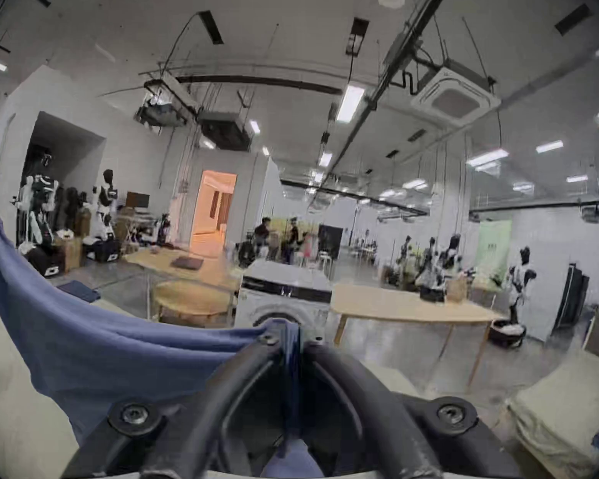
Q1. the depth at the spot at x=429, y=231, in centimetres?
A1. About 588.6cm.

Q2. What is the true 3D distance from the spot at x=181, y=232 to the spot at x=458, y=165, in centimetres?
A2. About 872.0cm.

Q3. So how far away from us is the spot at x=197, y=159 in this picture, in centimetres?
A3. About 588.9cm.

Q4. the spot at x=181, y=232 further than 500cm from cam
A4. Yes.

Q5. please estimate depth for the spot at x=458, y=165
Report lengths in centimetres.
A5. About 532.7cm.

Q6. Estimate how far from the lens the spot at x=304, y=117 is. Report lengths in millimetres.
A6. About 7098mm.

